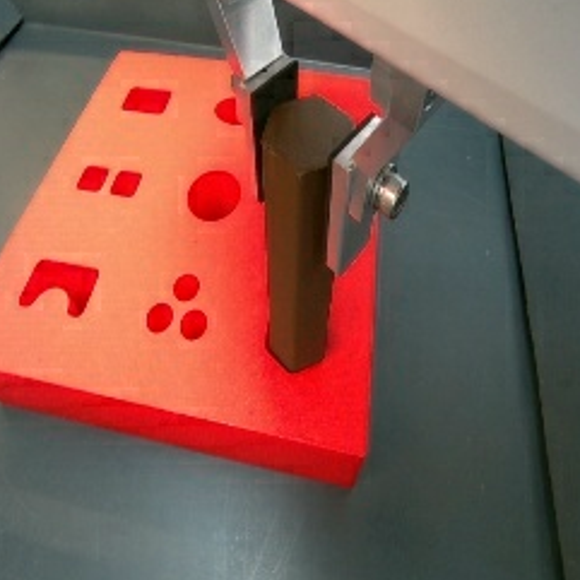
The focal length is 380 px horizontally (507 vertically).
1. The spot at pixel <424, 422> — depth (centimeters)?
~24.0 cm
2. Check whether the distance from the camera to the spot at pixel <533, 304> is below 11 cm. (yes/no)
no
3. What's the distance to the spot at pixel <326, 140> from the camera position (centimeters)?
~12.8 cm
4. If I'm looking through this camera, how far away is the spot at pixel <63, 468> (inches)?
~8.9 in
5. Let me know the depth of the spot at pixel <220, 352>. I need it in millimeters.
~205 mm
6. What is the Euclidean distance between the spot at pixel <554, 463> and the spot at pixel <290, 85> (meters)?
~0.227 m
